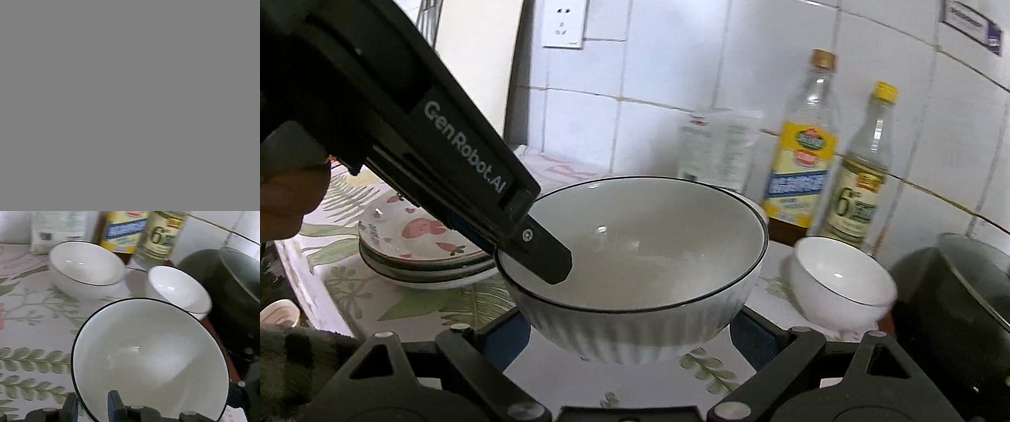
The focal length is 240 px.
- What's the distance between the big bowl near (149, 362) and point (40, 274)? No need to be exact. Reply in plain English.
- Best guess: 27 centimeters.
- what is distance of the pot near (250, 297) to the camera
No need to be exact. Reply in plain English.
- About 41 centimeters.
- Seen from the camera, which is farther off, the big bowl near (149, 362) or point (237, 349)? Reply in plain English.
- It's point (237, 349).
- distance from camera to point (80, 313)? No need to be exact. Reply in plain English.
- The depth is 36 centimeters.
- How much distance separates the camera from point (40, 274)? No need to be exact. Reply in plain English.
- I'd estimate 38 centimeters.
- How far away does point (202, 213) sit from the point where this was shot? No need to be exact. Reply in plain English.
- Roughly 52 centimeters from the viewpoint.
